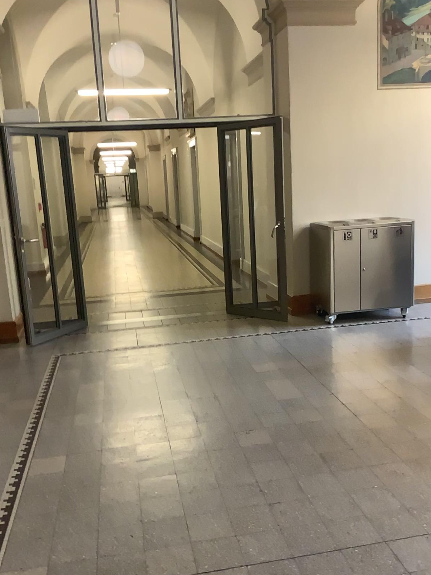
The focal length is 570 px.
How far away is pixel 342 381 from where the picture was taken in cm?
419

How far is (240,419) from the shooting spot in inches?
145

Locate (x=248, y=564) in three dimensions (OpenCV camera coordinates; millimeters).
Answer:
(134, 1119, 2305)

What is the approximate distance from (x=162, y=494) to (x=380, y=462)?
1.15 meters

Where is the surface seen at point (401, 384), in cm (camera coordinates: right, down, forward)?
(133, 69, 408)

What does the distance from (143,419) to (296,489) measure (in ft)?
4.19

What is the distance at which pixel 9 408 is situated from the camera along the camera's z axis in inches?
159

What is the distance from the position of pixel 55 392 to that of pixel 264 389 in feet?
5.15

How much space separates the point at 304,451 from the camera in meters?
3.20

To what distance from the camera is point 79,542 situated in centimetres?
250

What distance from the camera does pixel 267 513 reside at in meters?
2.64

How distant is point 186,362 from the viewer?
15.7 feet

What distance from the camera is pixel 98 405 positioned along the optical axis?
13.1 ft

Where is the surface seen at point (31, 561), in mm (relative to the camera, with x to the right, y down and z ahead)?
(-775, 1154, 2395)

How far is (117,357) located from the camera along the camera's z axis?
498 cm
